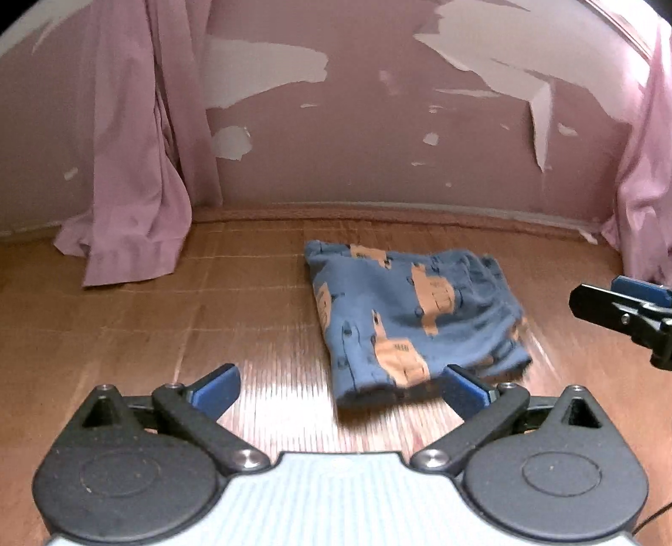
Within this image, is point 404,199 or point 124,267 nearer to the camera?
point 124,267

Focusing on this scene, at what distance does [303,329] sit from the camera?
29.5cm

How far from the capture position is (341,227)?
0.458 meters

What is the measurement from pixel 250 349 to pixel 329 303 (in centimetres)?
8.4

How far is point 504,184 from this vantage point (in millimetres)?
616

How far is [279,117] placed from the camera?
512 mm

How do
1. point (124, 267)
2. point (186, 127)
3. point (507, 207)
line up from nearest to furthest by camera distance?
point (124, 267), point (186, 127), point (507, 207)

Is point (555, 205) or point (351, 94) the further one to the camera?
point (555, 205)

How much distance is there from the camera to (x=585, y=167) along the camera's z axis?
587 millimetres

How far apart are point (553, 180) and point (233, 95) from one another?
28.36 inches

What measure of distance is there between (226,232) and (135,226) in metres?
0.134

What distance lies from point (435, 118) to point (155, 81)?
0.497 m

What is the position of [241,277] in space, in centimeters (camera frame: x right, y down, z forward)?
(-10.8, 0.5, 35.3)

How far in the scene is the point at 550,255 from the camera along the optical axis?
17.86 inches

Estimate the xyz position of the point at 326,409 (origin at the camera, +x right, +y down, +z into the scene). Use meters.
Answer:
(-0.007, 0.104, 0.227)

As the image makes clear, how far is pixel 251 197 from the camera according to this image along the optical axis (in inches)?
21.09

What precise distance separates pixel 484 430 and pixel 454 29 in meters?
0.634

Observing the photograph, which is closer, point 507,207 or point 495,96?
point 495,96

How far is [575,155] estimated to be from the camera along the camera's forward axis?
1.870ft

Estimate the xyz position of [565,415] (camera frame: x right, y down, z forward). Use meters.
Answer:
(0.065, 0.040, 0.066)

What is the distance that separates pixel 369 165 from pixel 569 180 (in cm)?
52.0

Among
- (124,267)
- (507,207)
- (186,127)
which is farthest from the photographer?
(507,207)

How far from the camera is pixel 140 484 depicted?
4.2 cm
